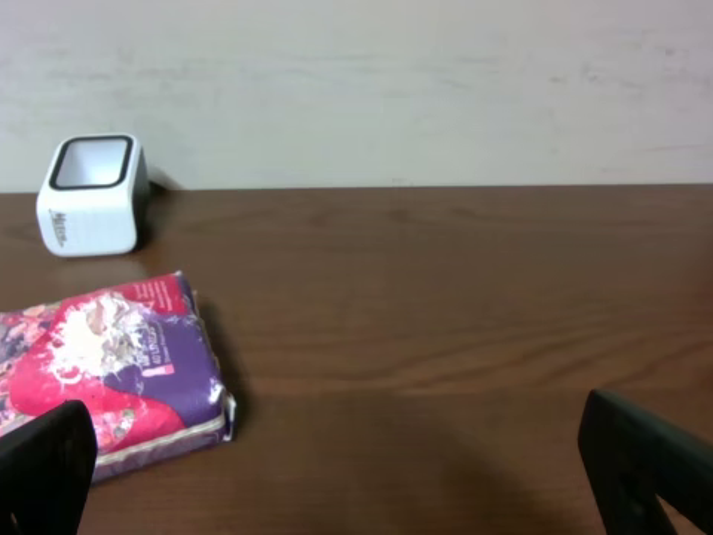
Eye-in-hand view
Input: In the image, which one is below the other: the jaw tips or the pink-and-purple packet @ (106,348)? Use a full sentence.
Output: The jaw tips appear below the pink-and-purple packet @ (106,348) in the image.
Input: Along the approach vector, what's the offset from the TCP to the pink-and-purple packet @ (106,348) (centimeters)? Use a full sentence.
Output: The remaining forward travel before the fingers are even with the pink-and-purple packet @ (106,348) is 15.2 centimeters.
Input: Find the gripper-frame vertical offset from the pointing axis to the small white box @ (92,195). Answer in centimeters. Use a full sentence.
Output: For the arm to point straight at the small white box @ (92,195), its up/down shift in the gripper's frame is 5.5 centimeters down.
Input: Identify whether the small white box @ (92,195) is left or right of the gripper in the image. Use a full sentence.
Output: The small white box @ (92,195) lies to the gripper's left.
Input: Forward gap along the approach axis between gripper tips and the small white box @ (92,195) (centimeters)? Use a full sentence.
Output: For the fingertips to be even with the small white box @ (92,195), the arm must advance 36.1 centimeters.
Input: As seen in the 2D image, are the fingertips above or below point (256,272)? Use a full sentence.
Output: In the 2D image, the fingertips are below point (256,272).
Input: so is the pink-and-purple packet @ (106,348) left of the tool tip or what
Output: yes
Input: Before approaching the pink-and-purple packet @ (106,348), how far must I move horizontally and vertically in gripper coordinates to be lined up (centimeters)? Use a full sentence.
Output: In gripper coordinates, pointing the fingers straight at the pink-and-purple packet @ (106,348) calls for a shift of 12.5 centimeters left and 8.2 centimeters down.
